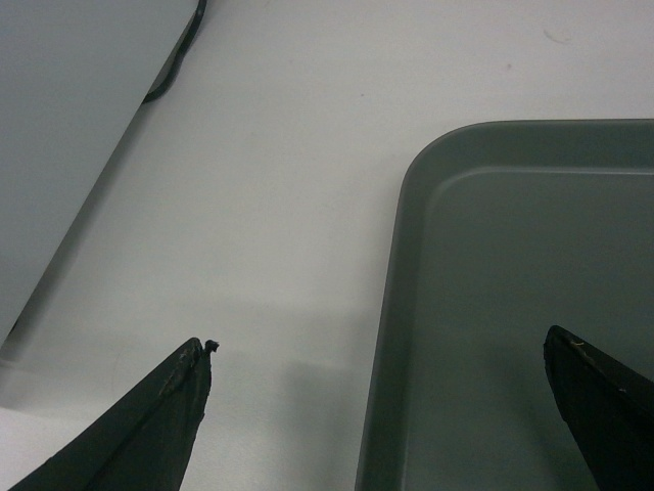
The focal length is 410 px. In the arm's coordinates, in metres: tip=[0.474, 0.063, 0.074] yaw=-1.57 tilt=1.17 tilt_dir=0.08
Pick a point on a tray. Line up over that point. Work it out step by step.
Tray: at (523, 235)
Where the gripper would land: (382, 382)
Offset right in the picture: about 0.054 m
Offset up in the picture: about 0.050 m
Picture right, in the arm's axes = (cos(yaw), sin(yaw)) = (cos(-1.57), sin(-1.57)) = (0.001, -1.000)
Picture up, in the arm's axes = (-sin(yaw), cos(yaw)) = (1.000, 0.001)
Move = offset right * picture right + offset up * picture up = 0.054 * (0.001, -1.000) + 0.050 * (1.000, 0.001) = (0.050, -0.054) m
Goal = tip + move = (0.474, 0.063) + (0.050, -0.054) = (0.524, 0.009) m
Distance to move = sqrt(0.050^2 + (-0.054)^2) = 0.074 m
Lined up to begin with (within 0.02 m)? 0.074 >= 0.02, so no
